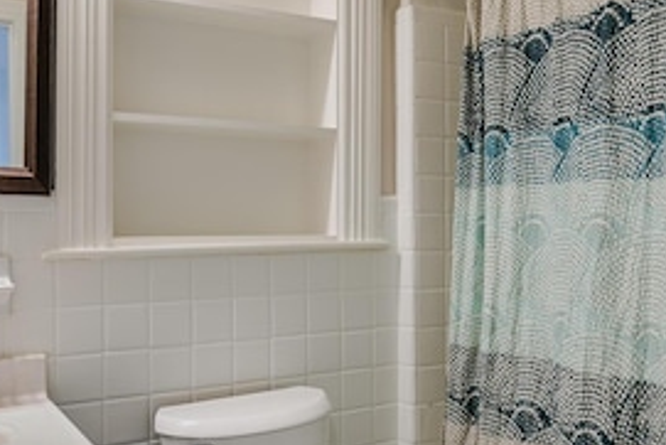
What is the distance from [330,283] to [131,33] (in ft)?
2.75

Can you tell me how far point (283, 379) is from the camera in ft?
6.05

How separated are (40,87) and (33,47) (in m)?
0.09

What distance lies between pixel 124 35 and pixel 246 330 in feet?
2.66

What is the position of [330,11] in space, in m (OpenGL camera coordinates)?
(-0.01, 0.58, -1.97)

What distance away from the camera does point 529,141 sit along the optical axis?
1768 millimetres

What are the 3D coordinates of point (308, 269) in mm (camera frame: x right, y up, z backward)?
(-73, -127, -1896)

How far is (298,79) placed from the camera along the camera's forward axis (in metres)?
2.04

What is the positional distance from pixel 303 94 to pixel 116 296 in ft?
2.65

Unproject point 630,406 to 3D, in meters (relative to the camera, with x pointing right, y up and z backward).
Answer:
(0.62, -0.39, -1.54)

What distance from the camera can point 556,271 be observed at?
1.70m

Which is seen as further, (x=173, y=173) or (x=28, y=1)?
(x=173, y=173)

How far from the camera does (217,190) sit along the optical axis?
6.21ft

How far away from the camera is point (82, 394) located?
1572 mm

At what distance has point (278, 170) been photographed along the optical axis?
1.99m

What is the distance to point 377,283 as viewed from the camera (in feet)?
6.63

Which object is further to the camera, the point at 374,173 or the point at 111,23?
the point at 374,173

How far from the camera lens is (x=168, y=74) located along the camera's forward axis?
1821 mm

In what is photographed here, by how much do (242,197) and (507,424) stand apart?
2.96ft

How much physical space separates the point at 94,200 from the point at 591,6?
1.20m
